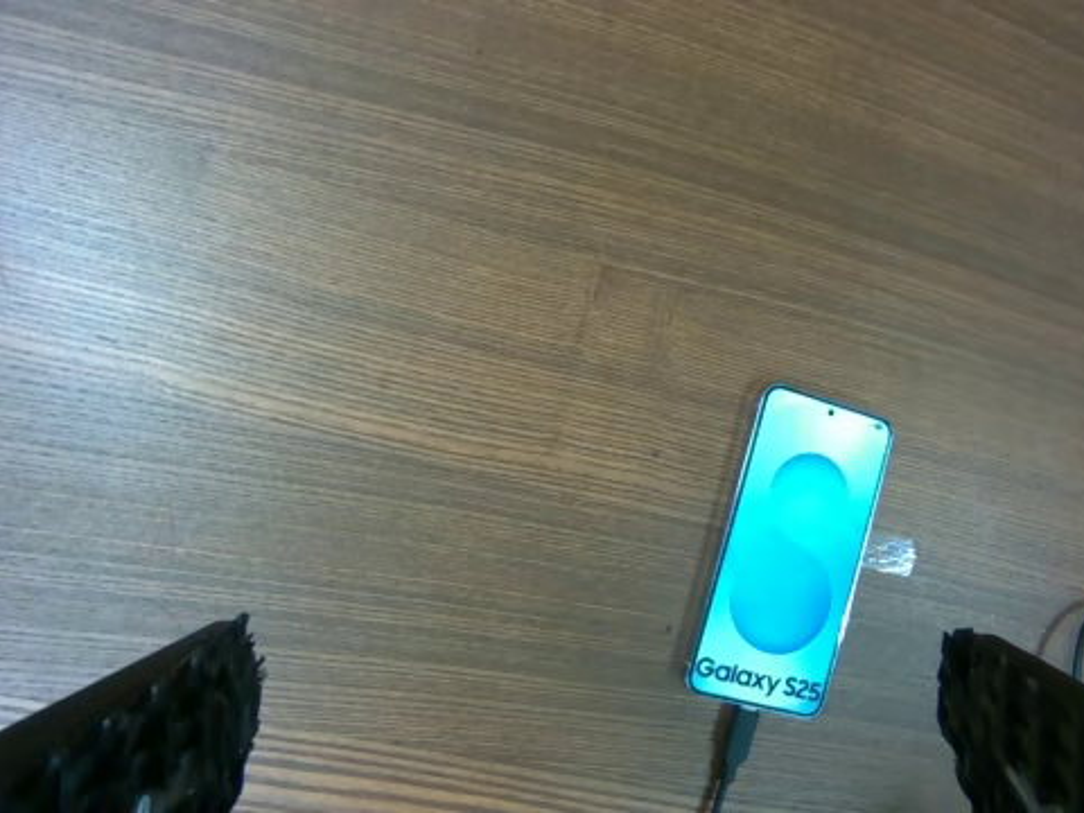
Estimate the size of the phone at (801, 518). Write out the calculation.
Physical span ~ 14.6 cm
Edge pixels: (752, 705), (833, 402)
Span in pixels = sqrt((833 - 752)**2 + (705 - 402)**2) = 314 px
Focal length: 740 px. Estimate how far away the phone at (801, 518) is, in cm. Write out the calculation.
Depth = focal length * physical span / span in pixels = 740 * 14.6 / 314 = 34.4 cm
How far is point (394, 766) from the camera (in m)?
0.305
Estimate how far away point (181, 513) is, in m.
0.287
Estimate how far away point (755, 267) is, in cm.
34.8
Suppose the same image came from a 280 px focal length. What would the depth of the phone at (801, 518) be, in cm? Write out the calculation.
Depth = focal length * physical span / span in pixels = 280 * 14.6 / 314 = 13.0 cm
